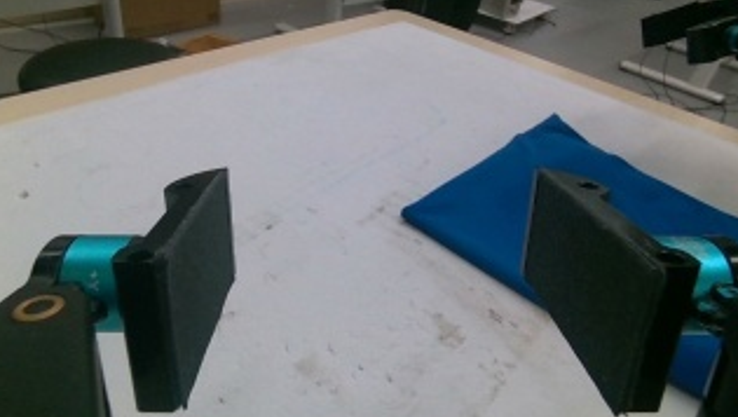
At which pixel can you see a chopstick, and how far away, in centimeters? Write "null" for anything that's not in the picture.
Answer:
null
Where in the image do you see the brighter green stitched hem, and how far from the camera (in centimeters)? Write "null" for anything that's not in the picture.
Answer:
null
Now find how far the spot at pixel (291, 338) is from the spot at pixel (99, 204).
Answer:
15.1 centimetres
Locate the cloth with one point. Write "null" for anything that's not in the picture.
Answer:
(507, 207)
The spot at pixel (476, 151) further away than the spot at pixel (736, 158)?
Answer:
no
